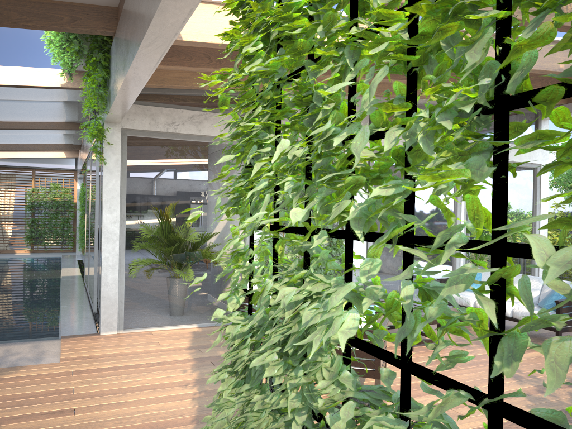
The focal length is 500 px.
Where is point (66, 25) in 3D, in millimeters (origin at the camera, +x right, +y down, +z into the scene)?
(-2163, -1865, 4887)

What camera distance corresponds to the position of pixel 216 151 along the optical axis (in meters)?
6.96

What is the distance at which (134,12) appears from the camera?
3.64 metres

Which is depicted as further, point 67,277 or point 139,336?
point 67,277

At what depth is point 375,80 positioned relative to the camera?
2.62ft

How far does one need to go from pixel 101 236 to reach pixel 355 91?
19.3ft

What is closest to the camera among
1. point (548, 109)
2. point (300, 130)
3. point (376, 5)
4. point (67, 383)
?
point (548, 109)

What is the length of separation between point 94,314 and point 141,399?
386 cm

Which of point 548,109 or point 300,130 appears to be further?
point 300,130

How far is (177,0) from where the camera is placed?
8.58 feet

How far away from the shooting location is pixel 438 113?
27.7 inches

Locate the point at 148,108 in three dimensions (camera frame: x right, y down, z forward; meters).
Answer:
(-1.81, -1.40, 6.52)

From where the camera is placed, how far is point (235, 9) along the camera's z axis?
5.16 feet

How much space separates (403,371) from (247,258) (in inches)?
30.8

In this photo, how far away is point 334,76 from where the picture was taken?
1039mm

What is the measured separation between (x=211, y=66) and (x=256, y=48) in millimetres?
4418

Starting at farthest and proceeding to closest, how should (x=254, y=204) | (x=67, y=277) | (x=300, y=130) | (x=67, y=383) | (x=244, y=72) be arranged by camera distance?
(x=67, y=277), (x=67, y=383), (x=254, y=204), (x=244, y=72), (x=300, y=130)

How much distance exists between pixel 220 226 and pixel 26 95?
405 centimetres

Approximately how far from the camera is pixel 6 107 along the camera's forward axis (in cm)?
933

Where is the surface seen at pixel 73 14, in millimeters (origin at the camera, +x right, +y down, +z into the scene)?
(-2107, -1980, 4911)

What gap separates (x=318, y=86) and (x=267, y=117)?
12.3 inches

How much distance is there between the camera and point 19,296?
9.45 metres
